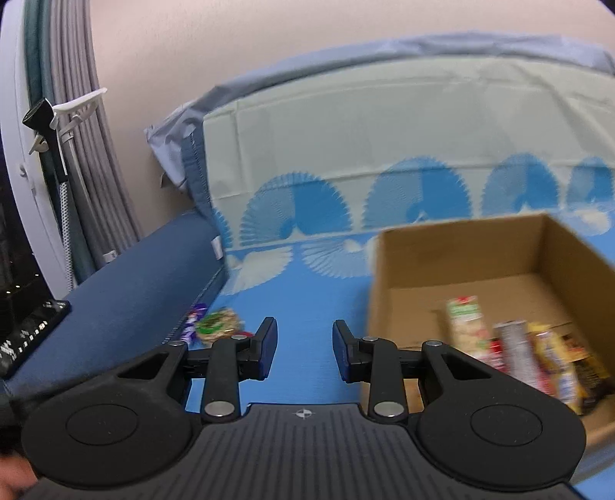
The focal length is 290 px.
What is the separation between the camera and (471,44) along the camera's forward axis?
51.8cm

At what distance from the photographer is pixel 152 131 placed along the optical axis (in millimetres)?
745

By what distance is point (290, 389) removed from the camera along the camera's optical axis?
0.351 m

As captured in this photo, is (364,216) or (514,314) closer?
(514,314)

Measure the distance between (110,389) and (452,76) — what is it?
31.57 inches

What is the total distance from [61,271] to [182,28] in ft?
3.268

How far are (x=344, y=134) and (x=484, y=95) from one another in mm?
390

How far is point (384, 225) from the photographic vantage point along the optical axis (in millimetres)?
662

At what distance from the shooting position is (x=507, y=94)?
51.4 cm

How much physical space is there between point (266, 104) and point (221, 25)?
39.4 centimetres

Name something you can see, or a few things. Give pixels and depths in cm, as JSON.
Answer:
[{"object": "box", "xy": [461, 249], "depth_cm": 38.7}, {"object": "purple wrapper", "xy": [192, 321], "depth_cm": 49.7}, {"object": "round snack", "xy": [217, 325], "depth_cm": 47.2}]

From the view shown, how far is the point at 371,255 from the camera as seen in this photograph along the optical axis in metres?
0.622

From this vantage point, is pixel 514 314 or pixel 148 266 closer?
pixel 514 314

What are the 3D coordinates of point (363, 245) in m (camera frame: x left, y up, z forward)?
(-0.137, 0.026, 0.659)

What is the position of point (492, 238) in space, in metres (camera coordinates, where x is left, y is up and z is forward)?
(-0.281, 0.028, 0.363)

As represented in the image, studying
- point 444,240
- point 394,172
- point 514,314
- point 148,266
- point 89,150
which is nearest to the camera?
point 514,314

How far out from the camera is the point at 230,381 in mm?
68

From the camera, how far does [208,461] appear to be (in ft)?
0.131
